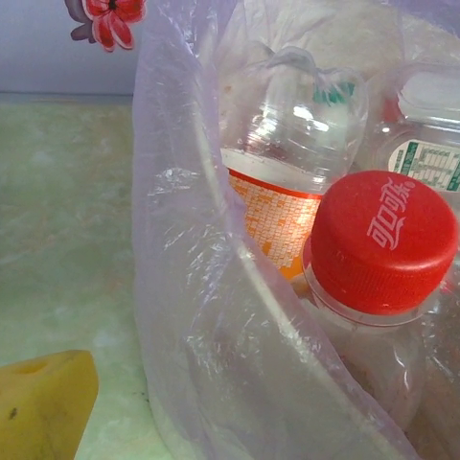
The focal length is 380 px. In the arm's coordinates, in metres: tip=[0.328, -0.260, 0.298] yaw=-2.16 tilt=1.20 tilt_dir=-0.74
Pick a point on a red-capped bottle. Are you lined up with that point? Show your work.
Red-capped bottle: at (383, 243)
Going straight down, the gripper lands at: (282, 347)
Gap right in the image ≈ 0.003 m
Gap up in the image ≈ 0.006 m
Image right, in the arm's axes = (cos(yaw), sin(yaw)) = (cos(-2.16), sin(-2.16)) = (-0.556, -0.831)
Image up, in the arm's axes = (-sin(yaw), cos(yaw)) = (0.831, -0.556)
Move = gap right × image right + gap up × image up = 0.003 × (-0.556, -0.831) + 0.006 × (0.831, -0.556) = (0.003, -0.006) m
Target = tip + move = (0.328, -0.260) + (0.003, -0.006) = (0.331, -0.266) m
Length of the move = √(0.003² + (-0.006)²) = 0.007 m
Lined up (within 0.02 m)? 0.007 < 0.02, so yes
